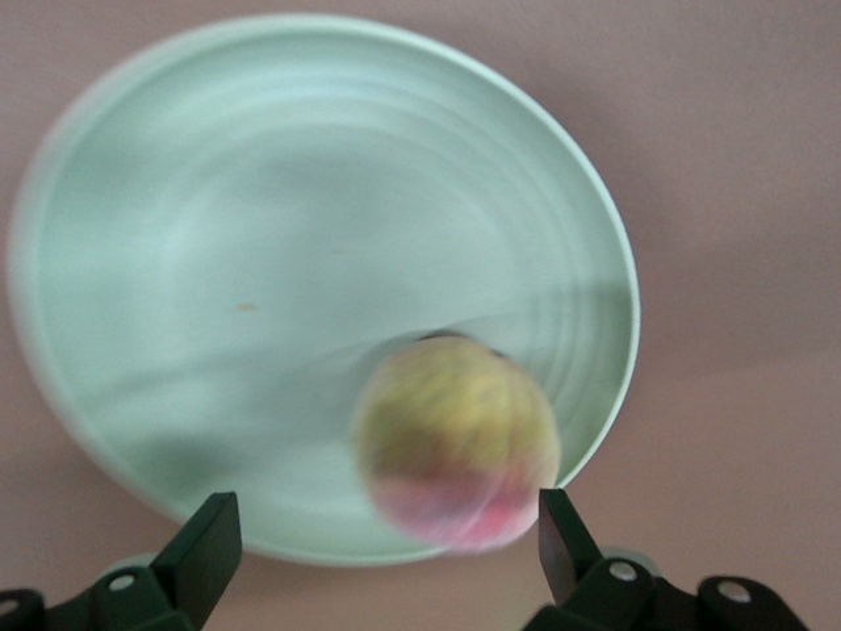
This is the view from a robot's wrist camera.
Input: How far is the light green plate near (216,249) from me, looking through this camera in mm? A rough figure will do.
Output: 196
